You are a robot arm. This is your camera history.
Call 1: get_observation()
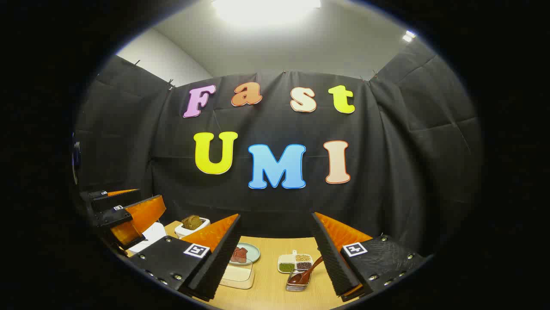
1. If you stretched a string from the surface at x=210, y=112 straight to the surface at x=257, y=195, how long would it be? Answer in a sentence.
The actual distance between the surface at x=210, y=112 and the surface at x=257, y=195 is close to 72.4 centimetres.
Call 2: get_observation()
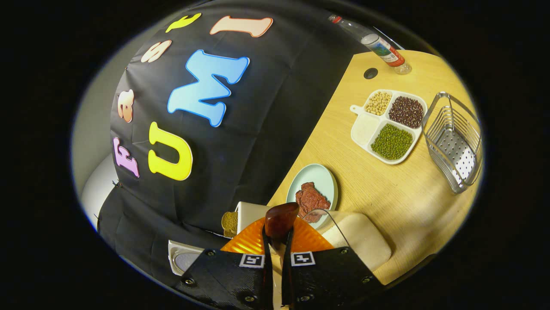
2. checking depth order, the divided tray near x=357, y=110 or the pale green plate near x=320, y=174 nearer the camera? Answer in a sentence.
Of the divided tray near x=357, y=110 and the pale green plate near x=320, y=174, the one in front from the camera's view is the divided tray.
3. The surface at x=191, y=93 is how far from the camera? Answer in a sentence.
The surface at x=191, y=93 sits 43.6 centimetres from the camera.
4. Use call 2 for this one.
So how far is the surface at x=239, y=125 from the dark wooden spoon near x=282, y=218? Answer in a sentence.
distance from the surface at x=239, y=125 to the dark wooden spoon near x=282, y=218 is roughly 49.0 centimetres
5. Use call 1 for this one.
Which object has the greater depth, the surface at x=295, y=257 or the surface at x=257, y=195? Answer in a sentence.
In terms of distance to the camera, between the surface at x=295, y=257 and the surface at x=257, y=195 the larger belongs to the surface at x=257, y=195.
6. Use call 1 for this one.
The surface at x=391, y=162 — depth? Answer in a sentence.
The surface at x=391, y=162 is at a depth of 67.0 centimetres.
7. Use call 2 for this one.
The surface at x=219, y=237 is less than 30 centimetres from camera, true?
no
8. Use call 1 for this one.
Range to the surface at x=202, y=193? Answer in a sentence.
The surface at x=202, y=193 is at a depth of 78.3 centimetres.
